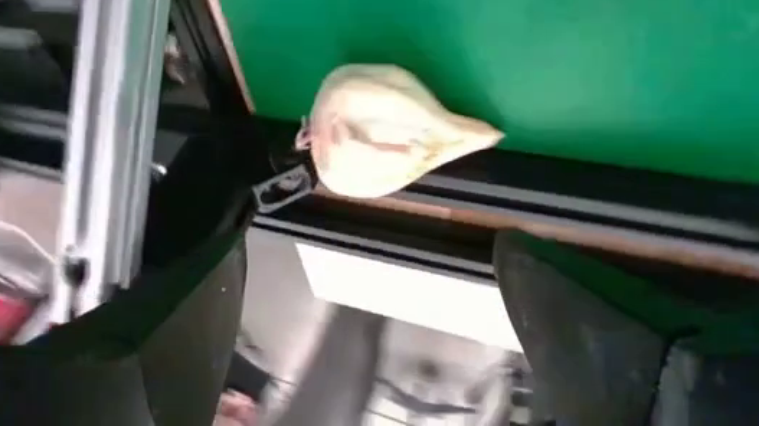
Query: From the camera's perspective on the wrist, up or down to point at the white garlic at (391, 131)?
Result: Up.
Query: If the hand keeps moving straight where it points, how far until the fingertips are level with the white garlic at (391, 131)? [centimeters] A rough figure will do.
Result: 5 cm.
